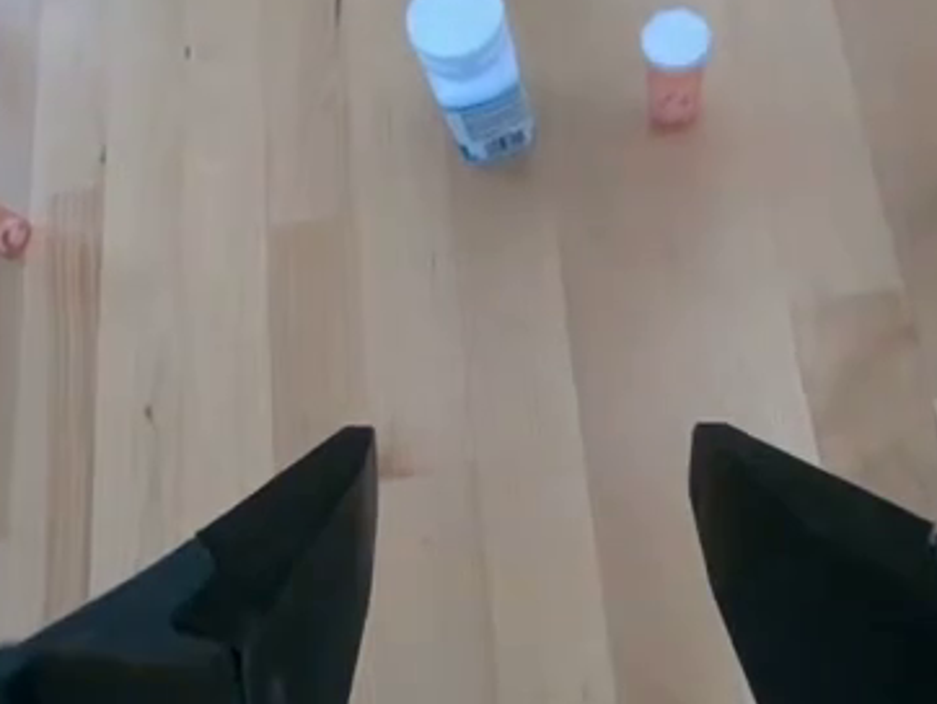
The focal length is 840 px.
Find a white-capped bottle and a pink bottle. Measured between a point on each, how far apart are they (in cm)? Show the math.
White-capped bottle: pixel (454, 11), depth ≈ 33.3 cm
Pink bottle: pixel (679, 32), depth ≈ 33.3 cm
Difference in the image plane ≈ 9.0 cm
Depth difference = 33.3 - 33.3 = 0.0 cm
Straight-line distance = √(difference in the image plane² + depth difference²) = √(9.0² + 0.0²) = 9.0 cm
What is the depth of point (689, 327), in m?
0.36
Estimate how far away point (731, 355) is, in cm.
35.5
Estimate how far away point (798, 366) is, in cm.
34.7
